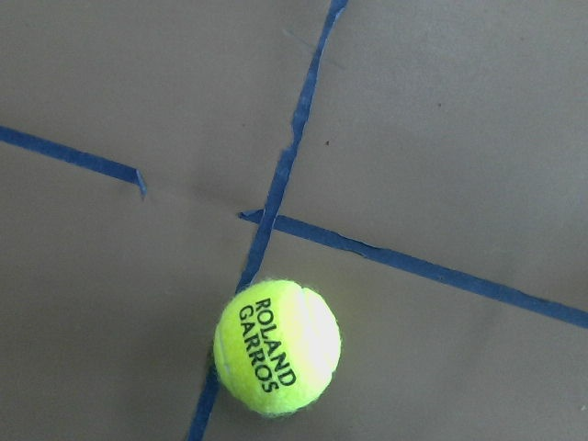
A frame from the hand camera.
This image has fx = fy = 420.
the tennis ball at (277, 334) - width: 2.5 in.
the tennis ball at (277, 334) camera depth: 8.1 in.
